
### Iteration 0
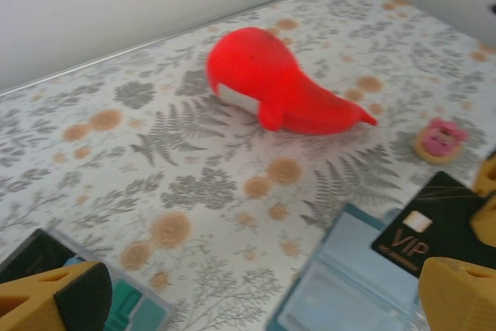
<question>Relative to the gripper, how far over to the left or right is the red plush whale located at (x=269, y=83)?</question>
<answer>0.009 meters to the right</answer>

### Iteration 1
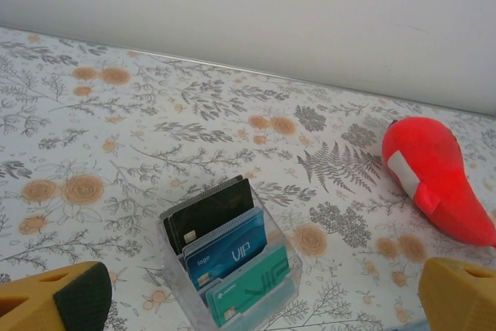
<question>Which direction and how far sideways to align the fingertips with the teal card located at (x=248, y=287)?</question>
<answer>0.011 meters to the left</answer>
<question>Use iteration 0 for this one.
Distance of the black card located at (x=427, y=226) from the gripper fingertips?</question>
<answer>Around 0.109 meters</answer>

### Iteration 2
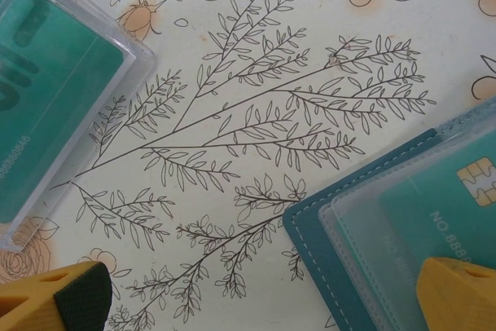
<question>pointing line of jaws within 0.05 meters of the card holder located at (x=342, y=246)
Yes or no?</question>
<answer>Yes</answer>
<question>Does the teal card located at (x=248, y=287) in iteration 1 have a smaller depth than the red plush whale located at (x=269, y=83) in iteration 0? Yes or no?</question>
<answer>Yes</answer>
